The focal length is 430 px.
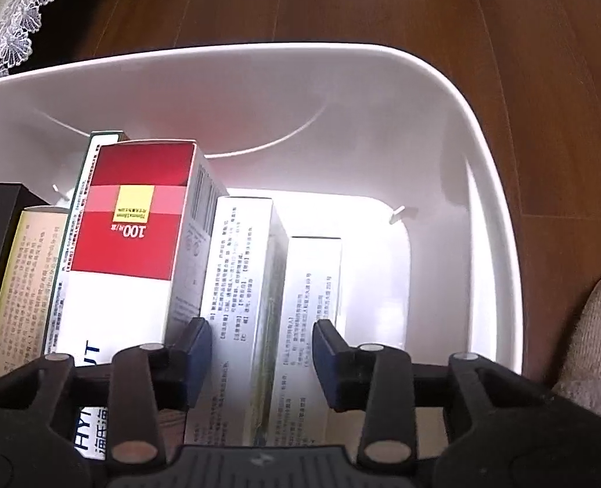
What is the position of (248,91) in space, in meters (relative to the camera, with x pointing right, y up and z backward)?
(-0.023, 0.070, -0.189)

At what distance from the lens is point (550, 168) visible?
42.4cm

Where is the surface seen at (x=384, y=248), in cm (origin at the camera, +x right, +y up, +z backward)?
(4.8, -0.2, -24.6)

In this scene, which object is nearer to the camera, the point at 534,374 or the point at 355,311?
the point at 355,311

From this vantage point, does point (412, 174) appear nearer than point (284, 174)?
Yes

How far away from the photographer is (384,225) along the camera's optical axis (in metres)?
0.249

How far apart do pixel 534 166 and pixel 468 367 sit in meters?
0.419

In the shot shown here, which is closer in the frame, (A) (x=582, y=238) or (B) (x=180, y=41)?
(A) (x=582, y=238)

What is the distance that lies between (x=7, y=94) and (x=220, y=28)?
424 millimetres

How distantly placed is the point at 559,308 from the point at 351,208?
27.8 cm

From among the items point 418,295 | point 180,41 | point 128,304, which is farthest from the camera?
point 180,41

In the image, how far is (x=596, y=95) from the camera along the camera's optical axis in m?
0.442

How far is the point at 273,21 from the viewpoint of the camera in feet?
1.778

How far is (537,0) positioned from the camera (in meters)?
0.503

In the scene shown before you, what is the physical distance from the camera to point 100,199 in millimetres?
160

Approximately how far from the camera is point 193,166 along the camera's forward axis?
160 mm

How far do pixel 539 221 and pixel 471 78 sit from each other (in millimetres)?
194

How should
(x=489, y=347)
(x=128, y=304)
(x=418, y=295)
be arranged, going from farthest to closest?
(x=418, y=295), (x=128, y=304), (x=489, y=347)

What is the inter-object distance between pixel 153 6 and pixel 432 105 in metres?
0.619

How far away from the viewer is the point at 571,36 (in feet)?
1.561

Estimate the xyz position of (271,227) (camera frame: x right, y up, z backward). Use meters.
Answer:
(-0.012, 0.007, -0.186)

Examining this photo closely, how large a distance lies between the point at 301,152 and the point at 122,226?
10.8cm

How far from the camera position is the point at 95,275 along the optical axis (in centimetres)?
15.0
